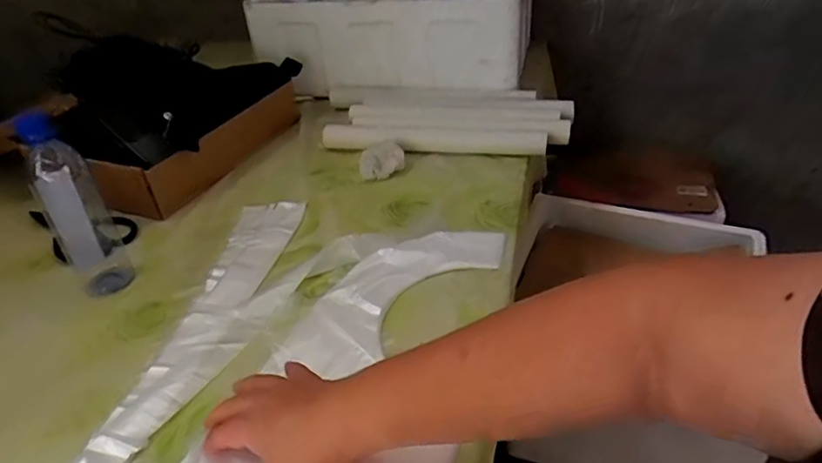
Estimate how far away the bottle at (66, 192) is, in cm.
61.2
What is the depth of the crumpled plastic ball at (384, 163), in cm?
82.8
